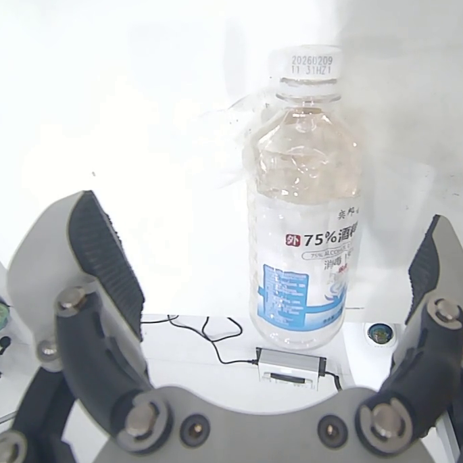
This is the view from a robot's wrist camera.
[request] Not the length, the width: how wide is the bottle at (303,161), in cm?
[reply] Close to 5.8 cm.
